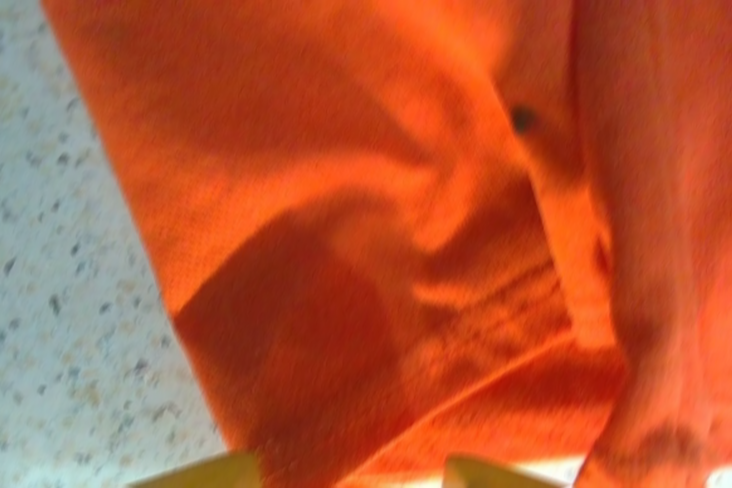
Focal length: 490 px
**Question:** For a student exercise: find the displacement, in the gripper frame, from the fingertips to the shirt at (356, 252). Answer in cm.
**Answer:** right 0.1 centimeters, then up 3.1 centimeters, then forward 4.0 centimeters

